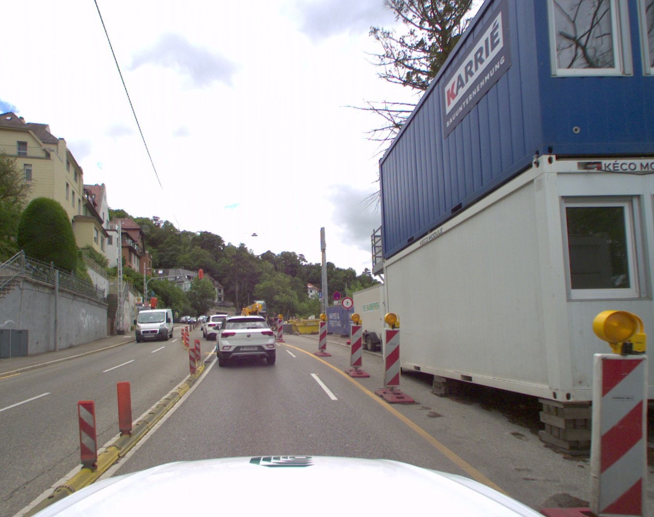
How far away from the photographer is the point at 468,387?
794 centimetres

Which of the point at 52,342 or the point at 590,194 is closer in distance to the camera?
the point at 590,194

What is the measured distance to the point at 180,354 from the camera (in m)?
15.0

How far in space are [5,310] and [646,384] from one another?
58.8 ft

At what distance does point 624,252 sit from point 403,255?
453cm

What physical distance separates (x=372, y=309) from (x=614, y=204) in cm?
1052

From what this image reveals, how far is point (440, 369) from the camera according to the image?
7.29m

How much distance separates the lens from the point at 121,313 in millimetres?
29199

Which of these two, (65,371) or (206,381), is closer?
(206,381)

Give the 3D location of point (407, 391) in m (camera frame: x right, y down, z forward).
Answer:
(1.52, 2.57, 7.35)

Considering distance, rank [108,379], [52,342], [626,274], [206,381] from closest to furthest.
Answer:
1. [626,274]
2. [206,381]
3. [108,379]
4. [52,342]

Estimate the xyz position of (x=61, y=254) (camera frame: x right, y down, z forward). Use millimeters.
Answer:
(-14810, -294, 19564)

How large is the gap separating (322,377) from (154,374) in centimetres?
472

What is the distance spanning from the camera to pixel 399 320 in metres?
9.45

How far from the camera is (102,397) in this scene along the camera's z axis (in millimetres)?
6901

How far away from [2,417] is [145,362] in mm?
6991

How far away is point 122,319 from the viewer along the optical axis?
95.3ft

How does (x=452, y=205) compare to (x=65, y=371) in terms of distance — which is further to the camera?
(x=65, y=371)

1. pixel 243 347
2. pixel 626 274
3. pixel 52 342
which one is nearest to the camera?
pixel 626 274

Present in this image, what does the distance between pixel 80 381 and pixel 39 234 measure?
48.5 feet

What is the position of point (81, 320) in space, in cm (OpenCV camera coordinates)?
(-1417, 342, 1993)

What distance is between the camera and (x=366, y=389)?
7.38 m

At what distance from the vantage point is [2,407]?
595cm
